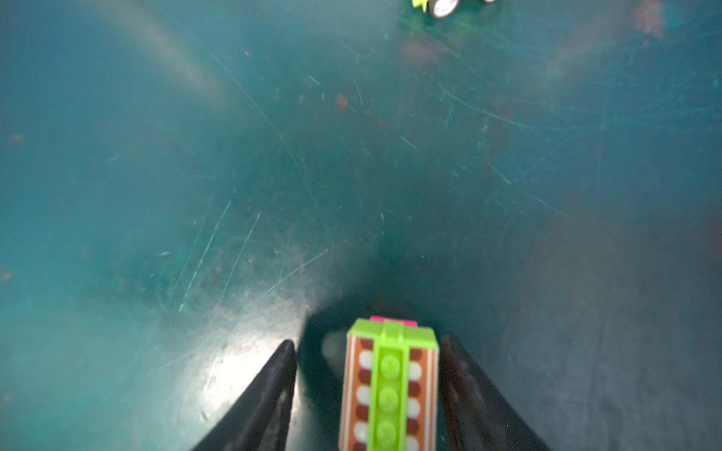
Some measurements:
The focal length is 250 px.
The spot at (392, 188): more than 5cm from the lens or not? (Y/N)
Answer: Y
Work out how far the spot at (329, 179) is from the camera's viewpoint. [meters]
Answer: 0.11m
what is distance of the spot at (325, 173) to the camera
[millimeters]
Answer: 111mm
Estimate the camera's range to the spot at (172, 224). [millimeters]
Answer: 115mm
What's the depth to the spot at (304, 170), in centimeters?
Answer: 11cm
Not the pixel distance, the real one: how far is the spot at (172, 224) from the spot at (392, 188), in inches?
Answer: 4in
